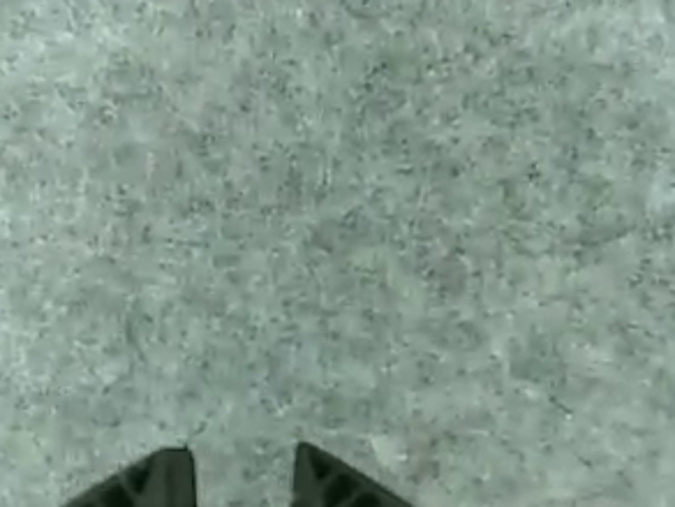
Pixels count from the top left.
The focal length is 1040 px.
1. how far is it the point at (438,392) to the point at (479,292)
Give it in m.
0.020
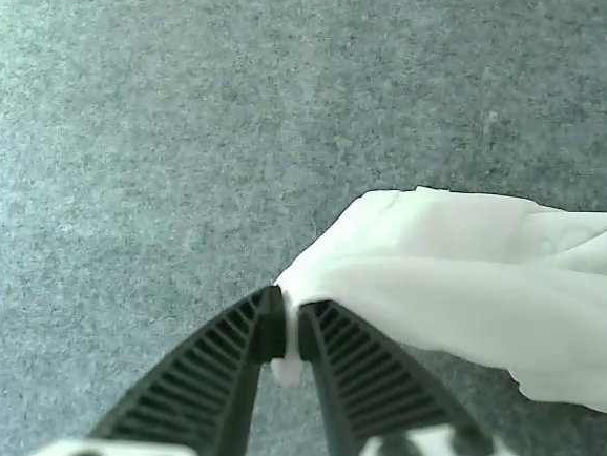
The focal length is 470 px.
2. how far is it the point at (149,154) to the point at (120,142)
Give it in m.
0.024
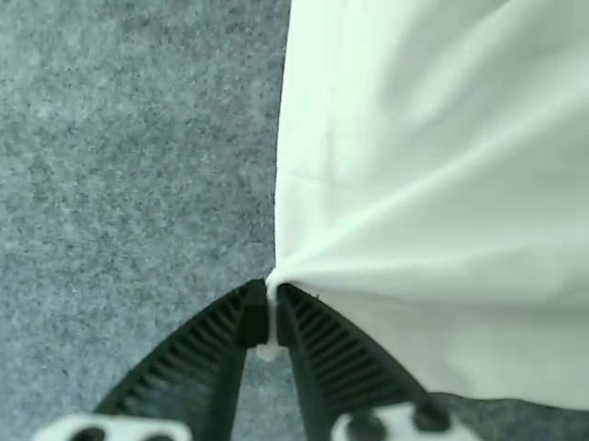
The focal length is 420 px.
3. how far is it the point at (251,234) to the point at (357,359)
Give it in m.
0.069
